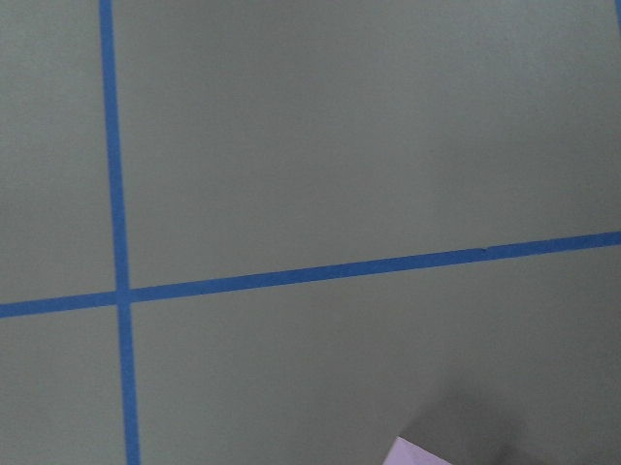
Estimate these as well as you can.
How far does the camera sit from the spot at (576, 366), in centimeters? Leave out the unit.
32.7
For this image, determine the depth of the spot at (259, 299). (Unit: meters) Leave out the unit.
0.330
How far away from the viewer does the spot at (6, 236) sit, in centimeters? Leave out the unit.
33.2
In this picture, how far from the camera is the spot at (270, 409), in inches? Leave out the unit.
12.7
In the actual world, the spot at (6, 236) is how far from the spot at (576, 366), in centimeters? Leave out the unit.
42.9
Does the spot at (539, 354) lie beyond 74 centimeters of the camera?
no
